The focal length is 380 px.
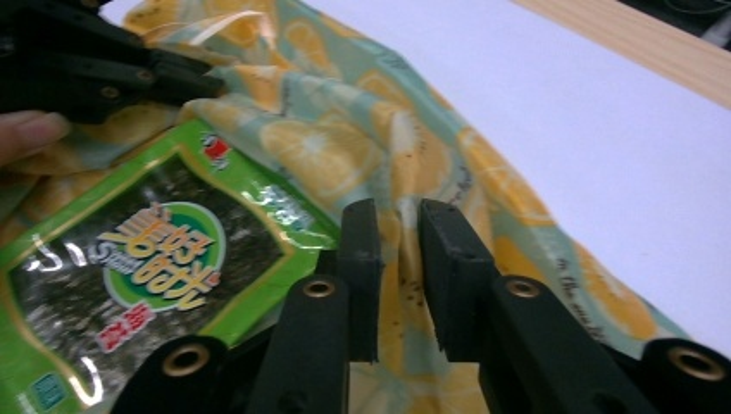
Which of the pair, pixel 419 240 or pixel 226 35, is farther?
pixel 226 35

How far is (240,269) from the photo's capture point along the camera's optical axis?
0.160m

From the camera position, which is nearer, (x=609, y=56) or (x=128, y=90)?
(x=128, y=90)

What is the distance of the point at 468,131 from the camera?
0.510 feet

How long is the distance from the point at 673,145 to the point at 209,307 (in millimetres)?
255

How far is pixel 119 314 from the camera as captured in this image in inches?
5.94

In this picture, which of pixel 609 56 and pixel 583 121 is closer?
pixel 583 121

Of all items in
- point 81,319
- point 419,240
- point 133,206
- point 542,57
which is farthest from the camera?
point 542,57

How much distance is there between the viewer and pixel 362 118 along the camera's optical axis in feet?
0.533

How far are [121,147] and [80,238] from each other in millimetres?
53

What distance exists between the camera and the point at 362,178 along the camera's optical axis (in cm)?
15.5

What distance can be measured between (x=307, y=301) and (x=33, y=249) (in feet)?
0.543

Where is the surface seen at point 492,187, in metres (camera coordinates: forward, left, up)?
(0.142, -0.048, 0.007)

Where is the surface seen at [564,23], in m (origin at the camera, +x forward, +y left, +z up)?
(0.268, -0.144, 0.132)

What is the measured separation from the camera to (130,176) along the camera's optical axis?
0.179m

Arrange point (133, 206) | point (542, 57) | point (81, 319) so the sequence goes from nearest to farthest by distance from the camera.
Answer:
1. point (81, 319)
2. point (133, 206)
3. point (542, 57)

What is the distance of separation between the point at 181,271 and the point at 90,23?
4.85 inches

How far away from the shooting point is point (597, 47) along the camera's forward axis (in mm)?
250

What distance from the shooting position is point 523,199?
14.2cm

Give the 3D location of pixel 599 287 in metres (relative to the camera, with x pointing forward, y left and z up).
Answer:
(0.133, -0.083, -0.029)

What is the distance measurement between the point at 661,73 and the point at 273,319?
27.8cm

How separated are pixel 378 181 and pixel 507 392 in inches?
3.75

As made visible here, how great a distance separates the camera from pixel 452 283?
75 mm
